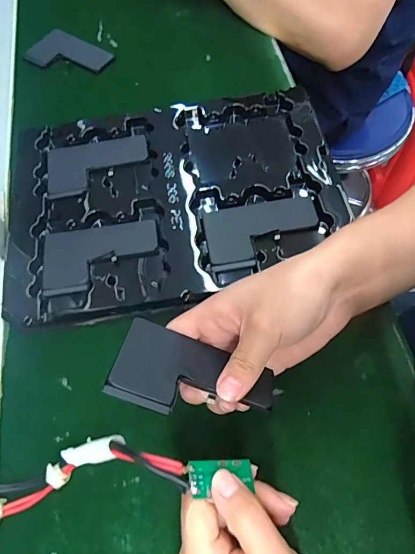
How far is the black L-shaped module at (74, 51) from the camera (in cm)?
46.7
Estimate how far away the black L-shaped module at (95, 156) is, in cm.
38.8
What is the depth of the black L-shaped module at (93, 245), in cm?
33.9
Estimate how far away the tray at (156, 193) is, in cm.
36.2
